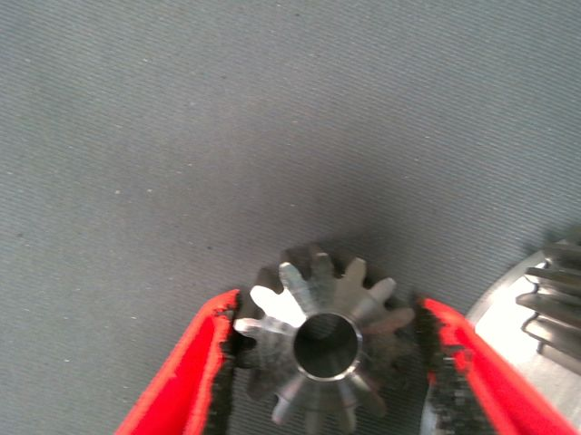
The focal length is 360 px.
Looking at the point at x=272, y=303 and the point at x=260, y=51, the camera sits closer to the point at x=272, y=303.
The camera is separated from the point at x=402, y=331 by 0.08 m.
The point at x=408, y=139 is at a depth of 0.10 m.
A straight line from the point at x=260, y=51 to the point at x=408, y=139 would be 0.05 m long.
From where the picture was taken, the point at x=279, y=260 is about 0.10 m away.
